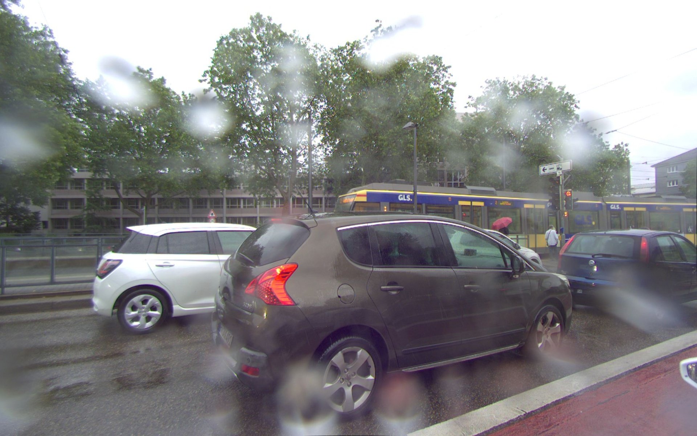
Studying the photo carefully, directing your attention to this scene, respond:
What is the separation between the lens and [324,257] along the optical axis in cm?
273

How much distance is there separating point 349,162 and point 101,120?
97.6 ft

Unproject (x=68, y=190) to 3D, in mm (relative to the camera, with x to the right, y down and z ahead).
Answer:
(-45788, -4640, 57829)

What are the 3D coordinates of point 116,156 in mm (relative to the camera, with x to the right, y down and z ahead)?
(-28313, -7486, 43148)

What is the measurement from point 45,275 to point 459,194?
14.5m

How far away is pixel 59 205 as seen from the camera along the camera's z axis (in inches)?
2439

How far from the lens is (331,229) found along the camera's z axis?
9.52 ft

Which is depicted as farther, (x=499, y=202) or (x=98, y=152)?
(x=98, y=152)

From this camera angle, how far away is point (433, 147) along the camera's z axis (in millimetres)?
44183

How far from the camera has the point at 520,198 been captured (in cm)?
1799

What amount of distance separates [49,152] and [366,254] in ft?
101

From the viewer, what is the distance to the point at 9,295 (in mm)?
6359

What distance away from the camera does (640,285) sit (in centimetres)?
568

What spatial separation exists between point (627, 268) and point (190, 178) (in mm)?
53514

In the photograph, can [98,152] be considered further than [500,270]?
Yes

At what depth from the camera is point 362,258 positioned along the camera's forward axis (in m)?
2.99

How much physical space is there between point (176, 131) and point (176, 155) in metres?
3.14

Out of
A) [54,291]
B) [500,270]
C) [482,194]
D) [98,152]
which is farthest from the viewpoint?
[98,152]

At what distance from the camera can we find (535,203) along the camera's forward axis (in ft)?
60.5

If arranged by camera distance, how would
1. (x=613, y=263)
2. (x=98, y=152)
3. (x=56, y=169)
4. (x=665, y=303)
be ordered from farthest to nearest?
(x=98, y=152)
(x=56, y=169)
(x=613, y=263)
(x=665, y=303)

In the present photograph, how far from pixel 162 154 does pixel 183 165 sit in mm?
6995

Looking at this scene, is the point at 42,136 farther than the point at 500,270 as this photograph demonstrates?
Yes

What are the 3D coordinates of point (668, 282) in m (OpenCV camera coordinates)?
(5.09, 0.95, 5.73)
